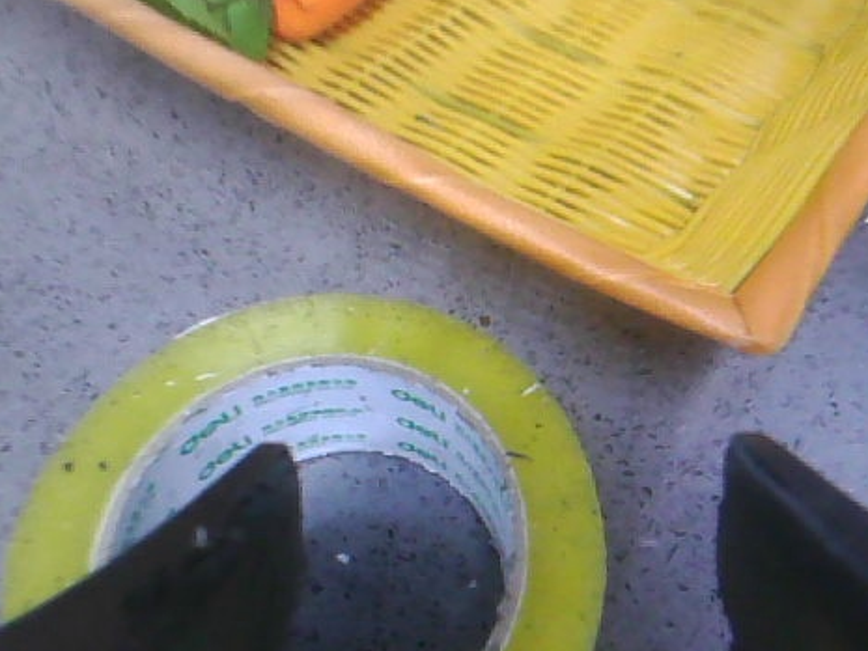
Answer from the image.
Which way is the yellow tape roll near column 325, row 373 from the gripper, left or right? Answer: Left
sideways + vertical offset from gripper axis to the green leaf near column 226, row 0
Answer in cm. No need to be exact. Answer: 8 centimeters to the left, 6 centimeters up
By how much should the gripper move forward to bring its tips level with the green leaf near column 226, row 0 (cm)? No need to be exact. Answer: 18 centimeters
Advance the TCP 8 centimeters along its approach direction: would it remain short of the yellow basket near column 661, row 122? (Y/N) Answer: Y
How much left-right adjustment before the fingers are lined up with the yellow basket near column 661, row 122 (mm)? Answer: 51 millimeters to the right
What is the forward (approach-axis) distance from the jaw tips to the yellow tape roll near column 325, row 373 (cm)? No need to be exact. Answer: 8 centimeters
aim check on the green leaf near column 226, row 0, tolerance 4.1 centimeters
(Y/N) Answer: N
